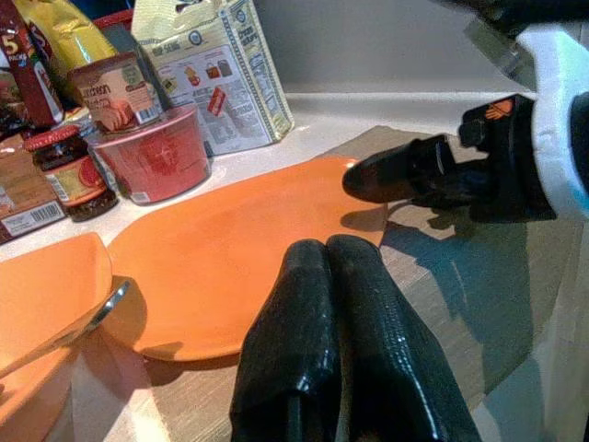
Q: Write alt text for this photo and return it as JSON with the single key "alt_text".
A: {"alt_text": "Two black robotic grippers near an orange plate and bowl on a counter, with packaged food in the background"}
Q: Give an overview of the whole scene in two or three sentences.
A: A flat orange plate rests on a brownish mat, with an orange bowl holding a metal utensil at the lower left. Jars, tubs, bags and other packaged food are gathered on the pale counter toward the upper left. Black gripper fingers come in from the bottom, and another black and white robotic gripper reaches in from the right.
Q: Say whether the point at (26,307) sits closer to the lens than the pale printed bag at (216,69) does.
A: yes
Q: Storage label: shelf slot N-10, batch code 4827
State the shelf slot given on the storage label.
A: The shelf slot is N-10.
Q: Given the dark sauce jar at (68,176) and the point at (515,118), return the one farther from the camera.
A: the dark sauce jar at (68,176)
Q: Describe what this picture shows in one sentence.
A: Black robot gripper fingers reach over an orange plate on a countertop, with packaged groceries lined up behind it.
Q: Estimate the distance between the camera and the point at (152,151). In millimeters, please.
A: about 391 millimeters
